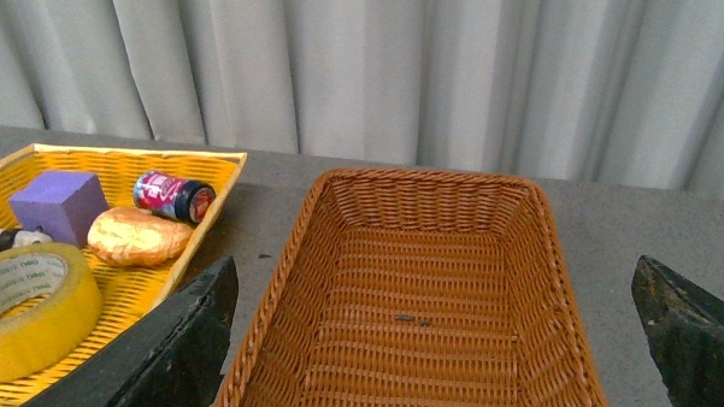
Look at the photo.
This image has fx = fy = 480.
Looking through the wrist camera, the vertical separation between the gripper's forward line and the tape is 0.22 m down.
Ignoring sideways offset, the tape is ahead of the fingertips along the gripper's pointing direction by 0.19 m.
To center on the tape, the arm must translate left.
